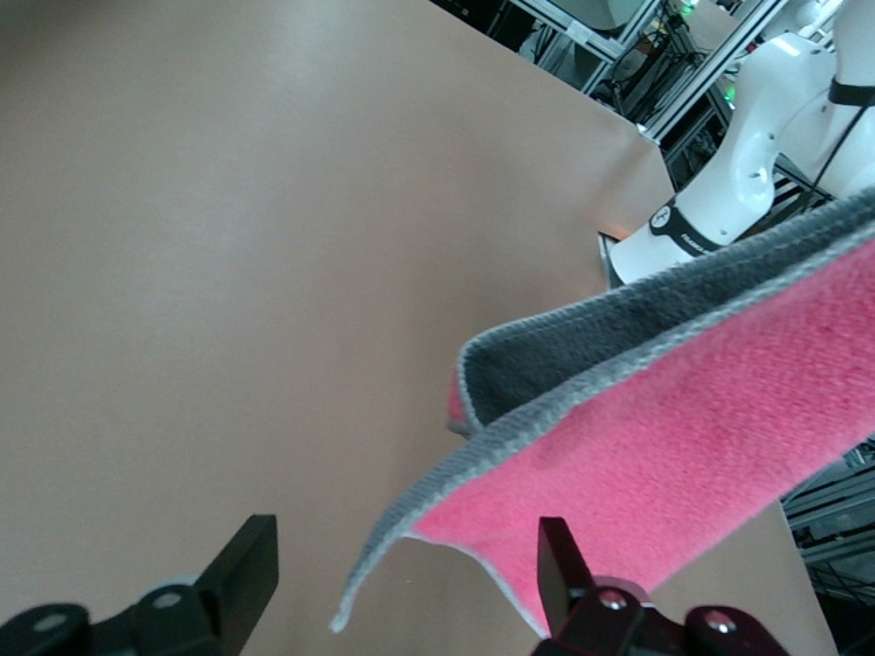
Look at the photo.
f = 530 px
the towel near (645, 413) lateral offset from jaws = 8.0 cm to the right.
Image up/down needed from the gripper's centerline for the towel = Up.
